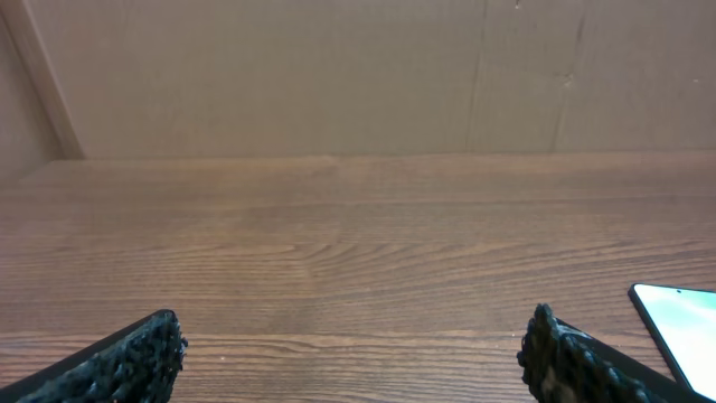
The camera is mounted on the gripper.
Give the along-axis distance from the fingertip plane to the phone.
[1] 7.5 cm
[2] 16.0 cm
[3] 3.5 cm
2
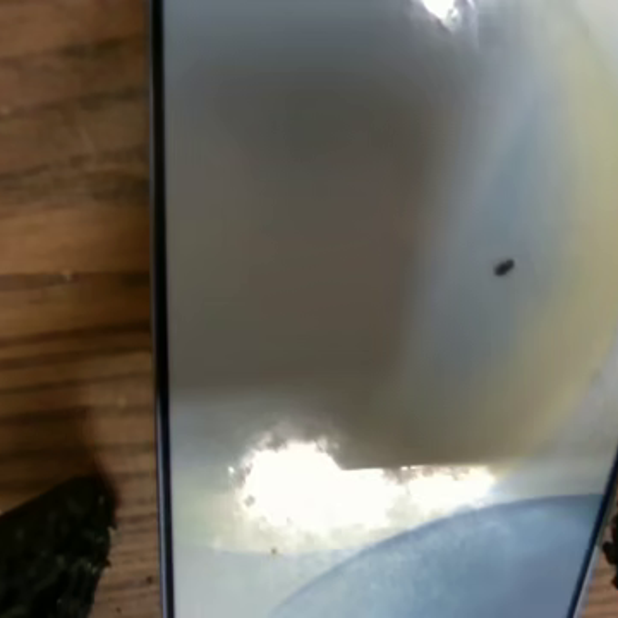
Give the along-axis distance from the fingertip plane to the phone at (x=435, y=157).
0.9 cm
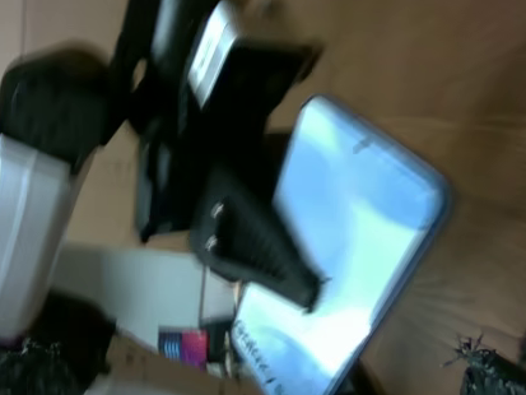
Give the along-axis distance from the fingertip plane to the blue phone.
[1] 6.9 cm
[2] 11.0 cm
1
